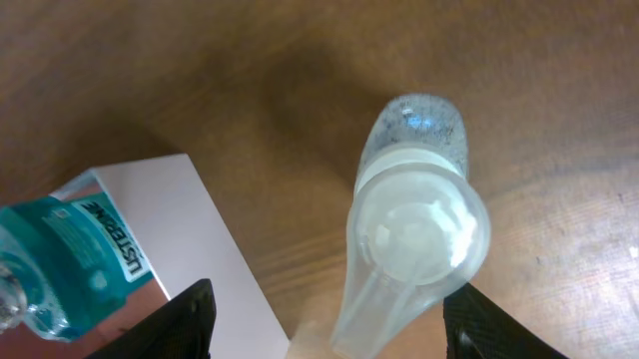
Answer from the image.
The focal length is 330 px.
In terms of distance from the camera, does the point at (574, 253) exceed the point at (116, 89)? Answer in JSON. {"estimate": false}
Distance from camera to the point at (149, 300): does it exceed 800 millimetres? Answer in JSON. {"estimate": false}
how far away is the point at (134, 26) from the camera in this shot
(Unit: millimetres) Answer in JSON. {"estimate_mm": 265}
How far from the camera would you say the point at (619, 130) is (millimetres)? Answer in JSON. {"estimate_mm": 207}
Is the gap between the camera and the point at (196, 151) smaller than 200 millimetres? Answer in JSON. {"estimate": false}
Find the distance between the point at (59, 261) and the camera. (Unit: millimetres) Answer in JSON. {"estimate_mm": 159}
